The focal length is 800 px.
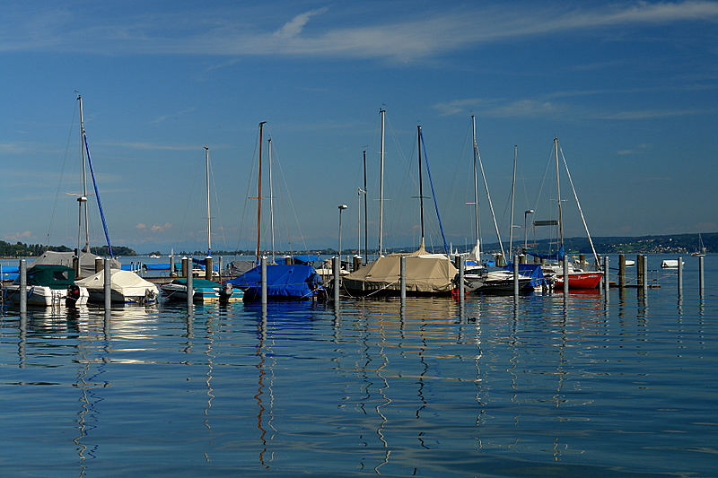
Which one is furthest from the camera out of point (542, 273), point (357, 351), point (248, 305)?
point (542, 273)

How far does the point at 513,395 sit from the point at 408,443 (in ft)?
13.9

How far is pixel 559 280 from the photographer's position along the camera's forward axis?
5888 cm

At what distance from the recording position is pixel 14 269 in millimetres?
67750

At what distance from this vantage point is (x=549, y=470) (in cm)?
1026

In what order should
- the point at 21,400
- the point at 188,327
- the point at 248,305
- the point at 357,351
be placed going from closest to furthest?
the point at 21,400 → the point at 357,351 → the point at 188,327 → the point at 248,305

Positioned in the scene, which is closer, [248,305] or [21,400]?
[21,400]

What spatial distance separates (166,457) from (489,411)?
574cm

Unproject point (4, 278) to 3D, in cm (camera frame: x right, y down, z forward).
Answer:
(-2768, 308, 6203)

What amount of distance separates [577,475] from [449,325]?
67.1 feet

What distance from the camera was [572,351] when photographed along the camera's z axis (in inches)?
879

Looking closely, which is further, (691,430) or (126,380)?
(126,380)

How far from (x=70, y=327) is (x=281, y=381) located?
1576 cm

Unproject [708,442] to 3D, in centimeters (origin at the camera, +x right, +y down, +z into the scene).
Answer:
(510, 297, 1159)

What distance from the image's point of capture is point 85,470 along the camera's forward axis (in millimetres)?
10344

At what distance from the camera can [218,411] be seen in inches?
552

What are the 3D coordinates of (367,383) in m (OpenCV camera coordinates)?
(0.18, 3.08, 16.95)

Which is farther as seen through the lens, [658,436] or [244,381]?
[244,381]

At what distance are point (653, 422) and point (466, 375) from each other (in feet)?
18.1

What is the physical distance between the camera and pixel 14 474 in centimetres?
1009

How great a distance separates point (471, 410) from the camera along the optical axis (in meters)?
14.0

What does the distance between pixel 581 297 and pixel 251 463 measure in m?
41.9

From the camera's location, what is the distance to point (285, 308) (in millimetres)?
40625
